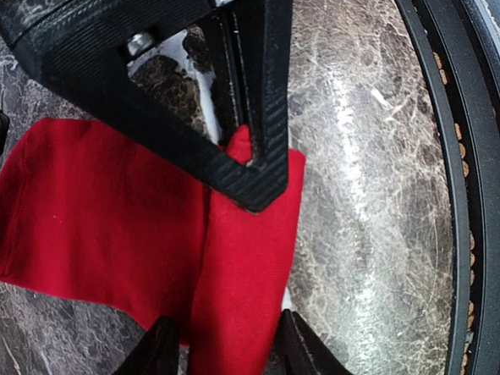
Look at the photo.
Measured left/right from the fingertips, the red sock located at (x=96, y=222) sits 5.6 cm left.
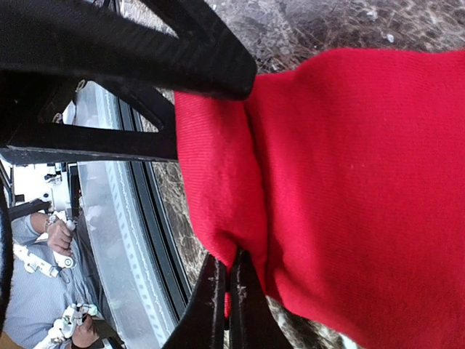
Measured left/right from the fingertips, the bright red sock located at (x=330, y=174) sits 2.6 cm right.
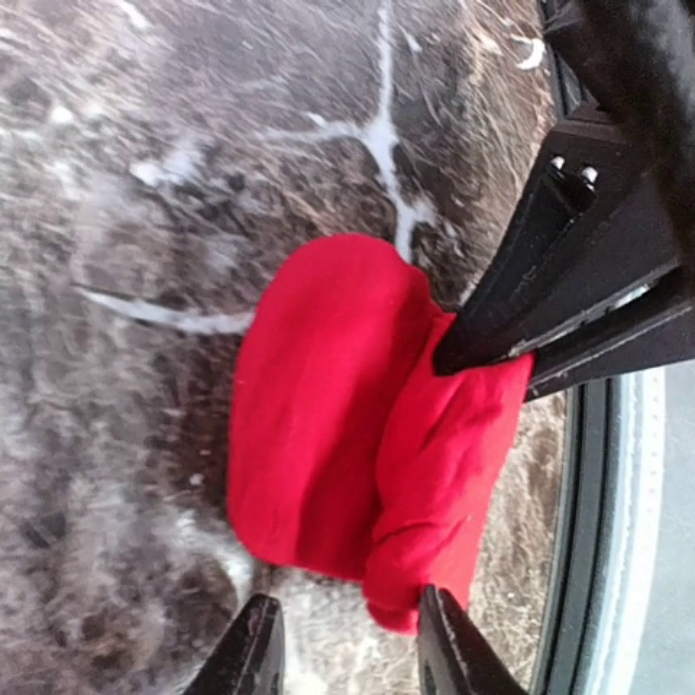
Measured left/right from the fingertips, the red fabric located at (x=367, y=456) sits 0.4 cm right.
